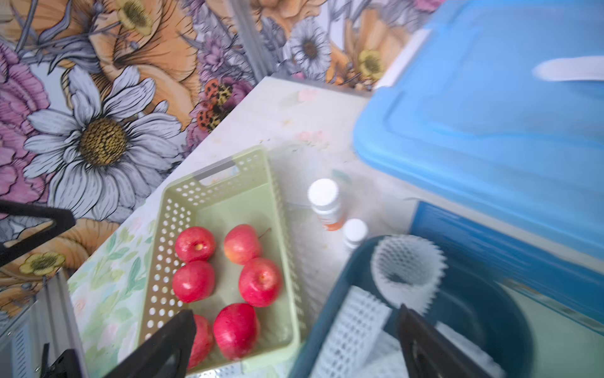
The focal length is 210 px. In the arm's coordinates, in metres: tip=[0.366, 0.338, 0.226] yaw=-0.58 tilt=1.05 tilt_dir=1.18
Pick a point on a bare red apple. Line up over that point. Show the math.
Bare red apple: at (193, 281)
Where the gripper would land: (344, 331)
Gap right in the image ≈ -0.210 m
Gap up in the image ≈ 0.057 m
Image right, in the arm's axes = (cos(yaw), sin(yaw)) = (cos(-0.58), sin(-0.58)) = (0.836, -0.548)
Image up, in the arm's axes = (-sin(yaw), cos(yaw)) = (0.548, 0.836)
Move = gap right * image right + gap up * image up = -0.210 * (0.836, -0.548) + 0.057 * (0.548, 0.836) = (-0.144, 0.163) m
Goal = tip + move = (0.366, 0.338) + (-0.144, 0.163) = (0.222, 0.501) m
Distance to move = sqrt((-0.144)^2 + 0.163^2) = 0.217 m
Lined up before the move (within 0.02 m)? 0.217 >= 0.02, so no
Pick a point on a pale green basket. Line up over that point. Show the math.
Pale green basket: at (221, 203)
Where the gripper would land: (344, 331)
Gap right in the image ≈ -0.232 m
Gap up in the image ≈ 0.210 m
Image right, in the arm's axes = (cos(yaw), sin(yaw)) = (cos(-0.58), sin(-0.58)) = (0.836, -0.548)
Image up, in the arm's axes = (-sin(yaw), cos(yaw)) = (0.548, 0.836)
Move = gap right * image right + gap up * image up = -0.232 * (0.836, -0.548) + 0.210 * (0.548, 0.836) = (-0.079, 0.303) m
Goal = tip + move = (0.366, 0.338) + (-0.079, 0.303) = (0.287, 0.641) m
Distance to move = sqrt((-0.079)^2 + 0.303^2) = 0.313 m
Lined up before the move (within 0.02 m)? 0.313 >= 0.02, so no
